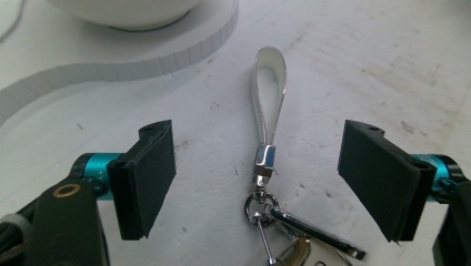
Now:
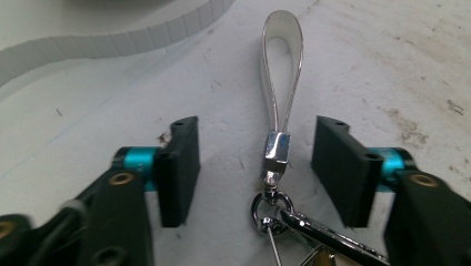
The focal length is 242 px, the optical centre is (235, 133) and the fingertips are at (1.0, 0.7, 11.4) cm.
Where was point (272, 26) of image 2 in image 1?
[262, 58]
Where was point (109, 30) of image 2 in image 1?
[125, 59]
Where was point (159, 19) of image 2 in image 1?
[168, 50]
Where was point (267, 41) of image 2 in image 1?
[257, 70]
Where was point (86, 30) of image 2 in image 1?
[106, 58]
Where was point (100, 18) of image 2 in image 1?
[118, 48]
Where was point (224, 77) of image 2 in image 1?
[222, 99]
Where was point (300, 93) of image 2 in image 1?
[284, 114]
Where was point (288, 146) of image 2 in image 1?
[274, 155]
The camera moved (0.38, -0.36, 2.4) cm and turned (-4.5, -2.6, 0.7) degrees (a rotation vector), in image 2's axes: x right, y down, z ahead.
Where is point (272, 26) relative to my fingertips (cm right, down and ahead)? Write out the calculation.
Same point in image 1: (262, 58)
Lens distortion: small
Corrected for the turn = (262, 58) rotated by (4.5, 2.6, -0.7) degrees = (273, 36)
Parallax in y = 36 - 26 = 10 px
Pixels from centre = 36 - 133 = -97 px
Depth = (focal length × move down - pixels from centre × move ahead) / parallax = (242 × (-0.36) - (-97) × 2.4) / 10 = (-87.12 - (-232.8)) / 10 = 145.68 / 10 = 14.6 cm
Right of the camera = (x - centre x) × depth / focal length = (272 - 235) × 14.6 / 242 = 2.2 cm
Down from the camera = (y - centre y) × depth / focal length = (26 - 133) × 14.6 / 242 = -6.5 cm
From the fingertips = (right, down, depth) - fingertips = (2.2, -6.5, 14.6) - (1.0, 0.7, 11.4) = (1.2, -7.2, 3.2) cm
Would closing now pinch that exact spot? no
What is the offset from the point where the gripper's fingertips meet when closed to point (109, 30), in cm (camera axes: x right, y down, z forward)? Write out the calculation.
Same point in image 1: (125, 59)
Lens distortion: small
Corrected for the turn = (125, 59) rotated by (4.5, 2.6, -0.7) degrees = (134, 41)
Parallax in x = 134 - 109 = 25 px
Pixels from centre = 134 - 235 = -101 px
Depth = (focal length × move right - pixels from centre × move ahead) / parallax = (242 × 0.38 - (-101) × 2.4) / 25 = (91.96 - (-242.4)) / 25 = 334.36 / 25 = 13.4 cm
Right of the camera ≈ -7.1 cm
Down from the camera ≈ -5.8 cm
From the fingertips = (right, down, depth) - fingertips = (-7.1, -5.8, 13.4) - (1.0, 0.7, 11.4) = (-8.1, -6.5, 2.0) cm
Would closing now pinch that exact spot? no
